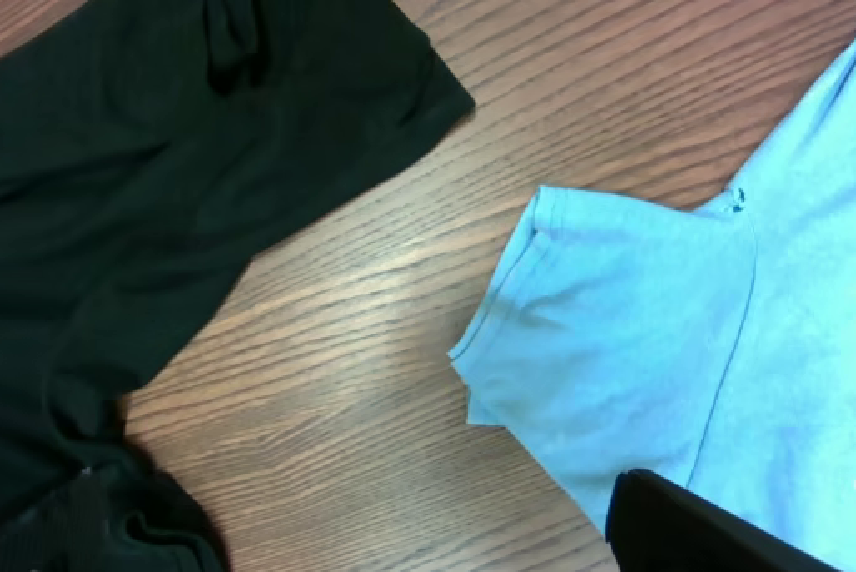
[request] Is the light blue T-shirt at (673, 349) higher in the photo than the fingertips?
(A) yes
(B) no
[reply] A
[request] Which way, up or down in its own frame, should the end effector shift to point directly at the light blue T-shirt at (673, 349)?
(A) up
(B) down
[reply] B
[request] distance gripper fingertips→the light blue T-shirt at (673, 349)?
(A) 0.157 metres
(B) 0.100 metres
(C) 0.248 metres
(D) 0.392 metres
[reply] C
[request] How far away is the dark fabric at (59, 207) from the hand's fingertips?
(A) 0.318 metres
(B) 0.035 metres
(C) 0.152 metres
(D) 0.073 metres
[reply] A
